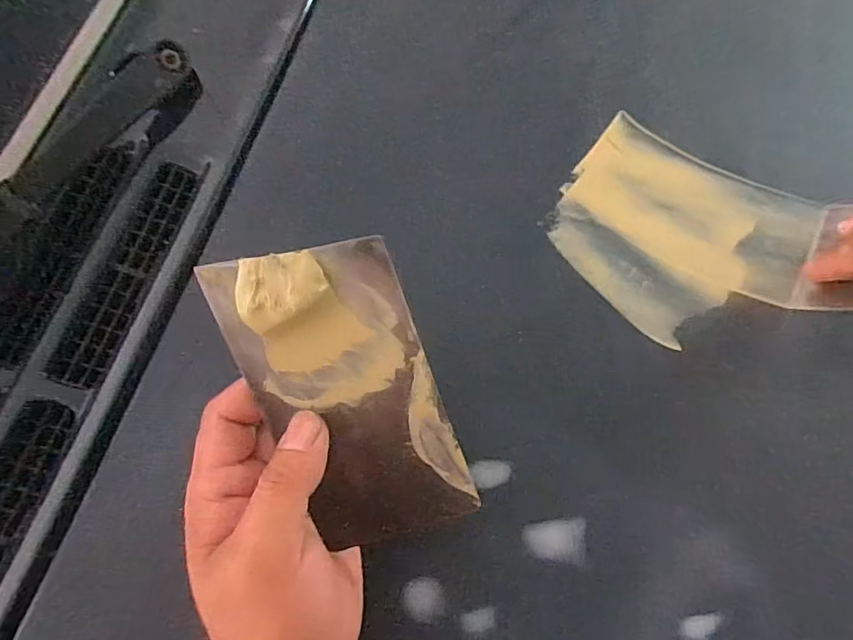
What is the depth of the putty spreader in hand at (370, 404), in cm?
23.1
